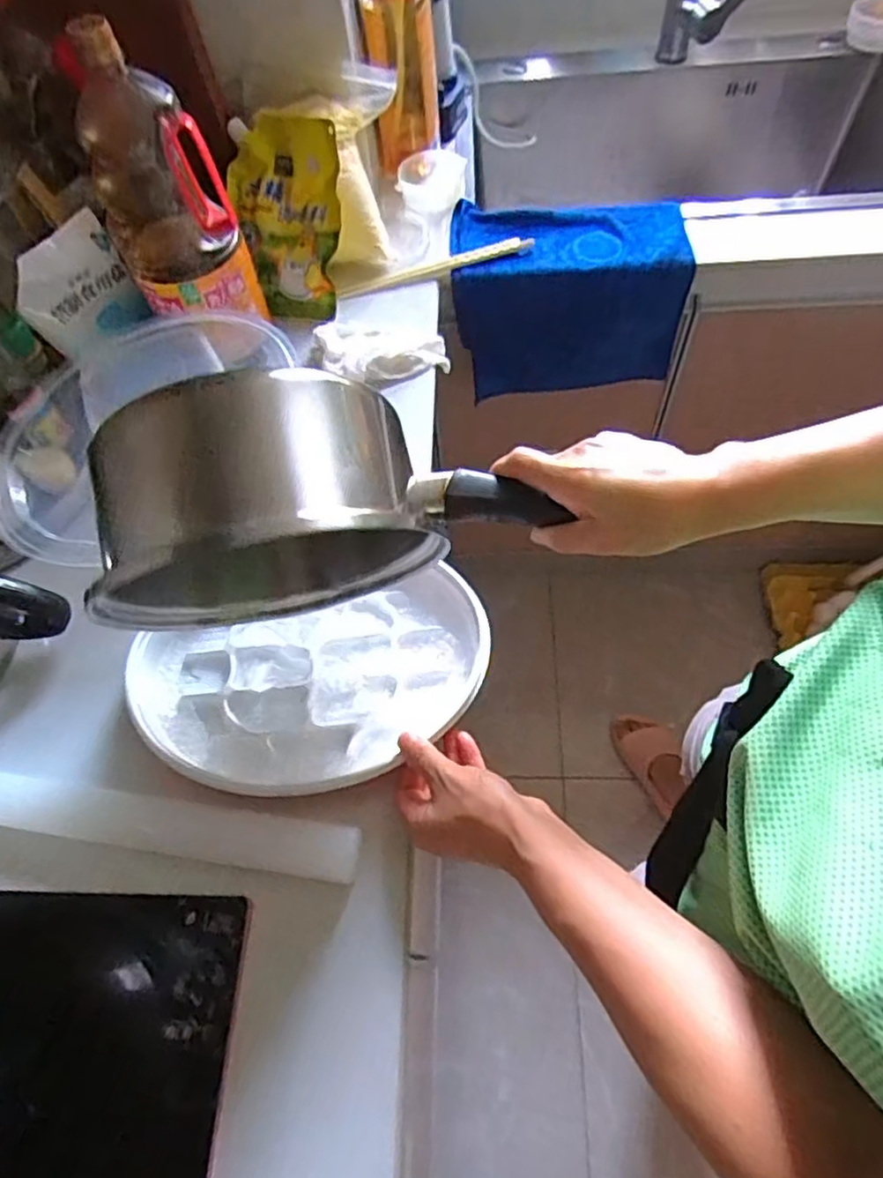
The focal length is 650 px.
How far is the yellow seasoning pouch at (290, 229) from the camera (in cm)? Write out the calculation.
Opposite edges: (282, 111), (282, 318)
True size ≈ 22.7 cm
Apparent size = 318 − 111 = 207 px
Distance from the camera = focal length × true size ÷ apparent size = 650 × 22.7 ÷ 207 = 71.3 cm
